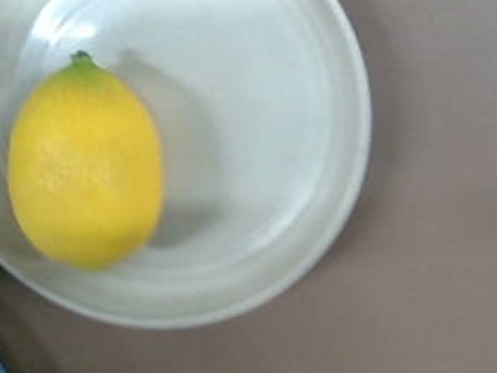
1. Between the lemon and the beige-pink plate, what's closest to the camera? Reply in plain English.
Should be the lemon.
2. Teleop here, how wide is the lemon so I can set the jaws in inches? Reply in plain English.
Looks like 2.9 inches.
